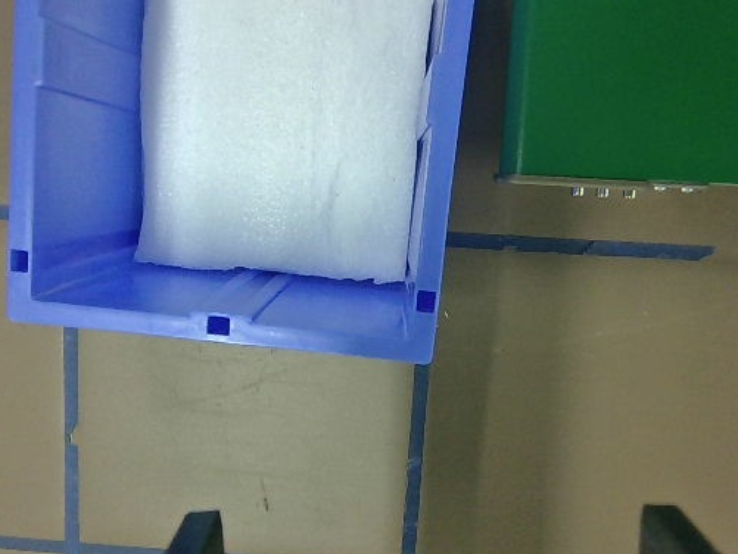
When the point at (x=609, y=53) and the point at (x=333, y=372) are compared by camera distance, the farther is the point at (x=333, y=372).
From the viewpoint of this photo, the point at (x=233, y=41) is 40 cm away.
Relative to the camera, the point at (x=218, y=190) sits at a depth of 41 cm.
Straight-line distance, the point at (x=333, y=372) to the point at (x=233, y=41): 22 cm.
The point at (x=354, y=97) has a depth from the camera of 40 cm.
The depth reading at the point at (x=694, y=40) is 36 cm.
